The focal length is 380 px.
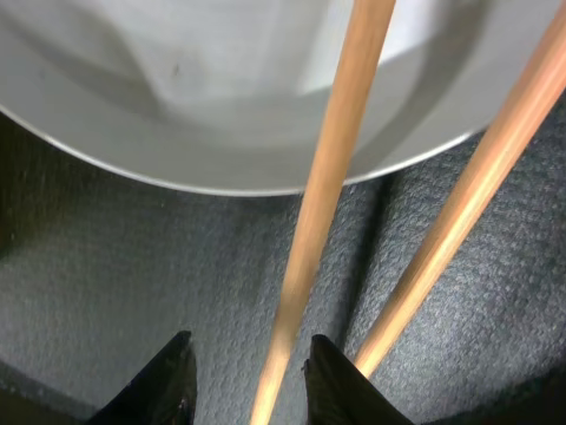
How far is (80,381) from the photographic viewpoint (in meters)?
0.162

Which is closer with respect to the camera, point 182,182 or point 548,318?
point 182,182

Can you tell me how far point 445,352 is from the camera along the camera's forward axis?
0.450 feet

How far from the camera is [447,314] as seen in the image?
131mm

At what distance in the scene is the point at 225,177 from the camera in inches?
3.78

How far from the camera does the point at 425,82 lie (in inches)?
3.57

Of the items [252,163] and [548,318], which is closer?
[252,163]

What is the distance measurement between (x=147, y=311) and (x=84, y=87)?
3.23 inches

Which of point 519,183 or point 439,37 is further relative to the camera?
point 519,183

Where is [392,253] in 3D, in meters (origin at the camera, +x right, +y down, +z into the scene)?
(0.034, 0.013, 0.123)

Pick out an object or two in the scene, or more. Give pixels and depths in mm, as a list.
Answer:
- round black tray [99,285]: 138 mm
- pale round plate [170,106]: 104 mm

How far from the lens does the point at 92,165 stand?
118 millimetres

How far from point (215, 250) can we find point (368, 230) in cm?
5.0

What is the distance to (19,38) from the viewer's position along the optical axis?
96mm

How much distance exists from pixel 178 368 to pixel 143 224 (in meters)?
0.063

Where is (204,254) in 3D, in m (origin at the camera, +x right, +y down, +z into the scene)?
(-0.027, 0.014, 0.128)

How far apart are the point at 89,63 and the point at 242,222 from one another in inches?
2.51

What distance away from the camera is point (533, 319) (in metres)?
0.129
